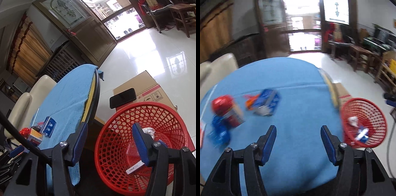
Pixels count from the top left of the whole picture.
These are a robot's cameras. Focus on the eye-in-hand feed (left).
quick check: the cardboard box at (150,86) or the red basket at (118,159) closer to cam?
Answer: red basket
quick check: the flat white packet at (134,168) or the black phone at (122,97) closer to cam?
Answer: flat white packet
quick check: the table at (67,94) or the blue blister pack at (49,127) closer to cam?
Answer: blue blister pack
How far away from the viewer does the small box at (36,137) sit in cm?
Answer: 38.9
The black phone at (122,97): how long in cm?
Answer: 14.4
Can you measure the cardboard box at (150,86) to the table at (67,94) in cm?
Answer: 42.6
